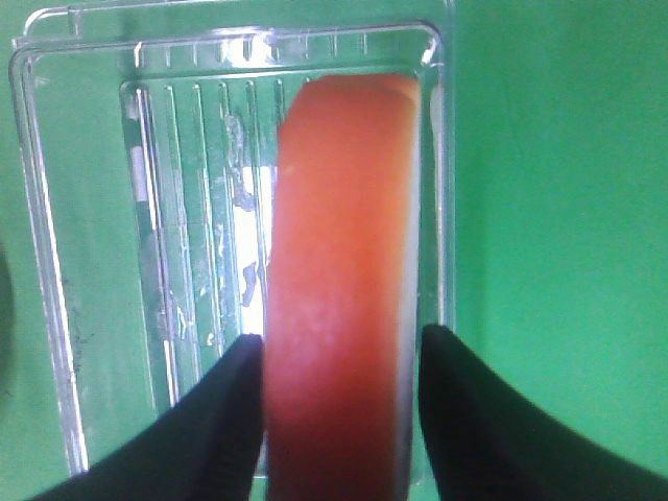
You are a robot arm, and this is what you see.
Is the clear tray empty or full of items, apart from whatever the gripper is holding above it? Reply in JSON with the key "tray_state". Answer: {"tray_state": "empty"}
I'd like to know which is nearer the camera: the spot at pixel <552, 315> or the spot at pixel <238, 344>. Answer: The spot at pixel <238, 344>.
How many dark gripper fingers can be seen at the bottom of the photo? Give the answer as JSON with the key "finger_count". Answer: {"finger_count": 2}
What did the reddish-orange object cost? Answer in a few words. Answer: Can't tell from the photo.
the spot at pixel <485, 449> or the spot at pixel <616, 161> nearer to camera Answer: The spot at pixel <485, 449>.
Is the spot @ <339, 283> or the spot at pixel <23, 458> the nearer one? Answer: The spot @ <339, 283>.
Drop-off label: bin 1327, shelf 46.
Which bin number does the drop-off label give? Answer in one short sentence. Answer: The label gives bin 1327.
